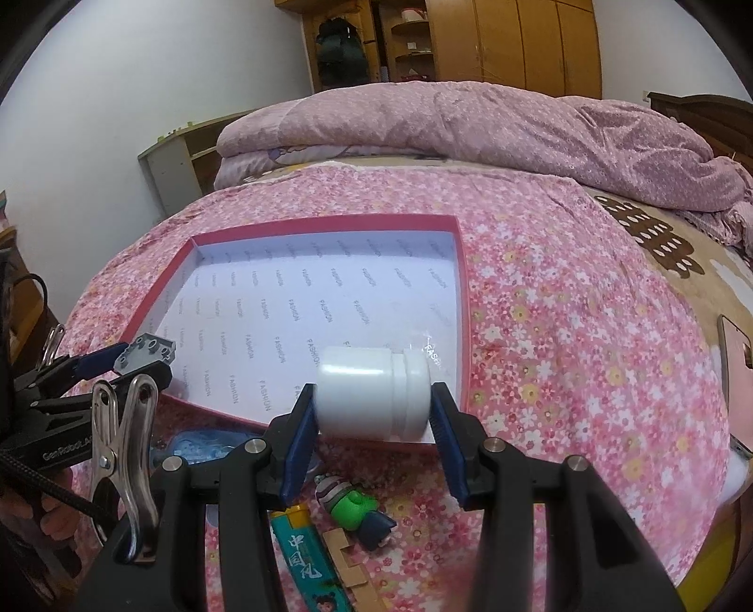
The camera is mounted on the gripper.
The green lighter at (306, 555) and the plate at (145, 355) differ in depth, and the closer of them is the green lighter.
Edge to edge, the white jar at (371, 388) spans 1.7 inches.
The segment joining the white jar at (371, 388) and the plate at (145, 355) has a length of 6.4 inches.
